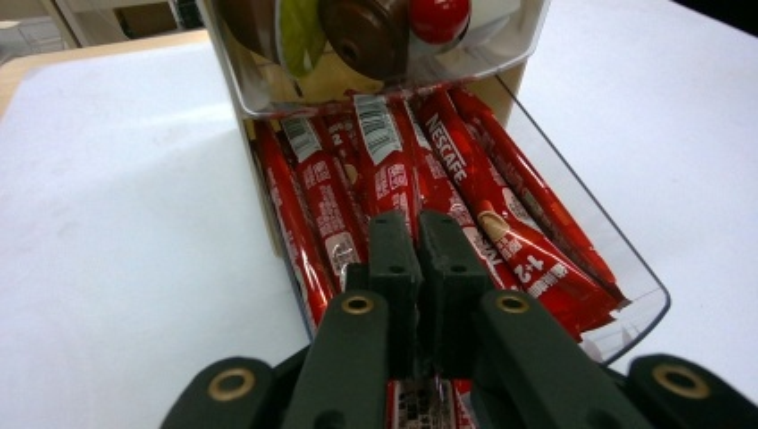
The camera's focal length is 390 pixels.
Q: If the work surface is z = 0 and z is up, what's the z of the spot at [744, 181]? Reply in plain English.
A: Its height is 0.0 centimeters.
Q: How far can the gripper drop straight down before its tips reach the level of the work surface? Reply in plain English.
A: The drop is 9.0 centimeters.
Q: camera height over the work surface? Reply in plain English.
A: The camera is at 18.0 centimeters.
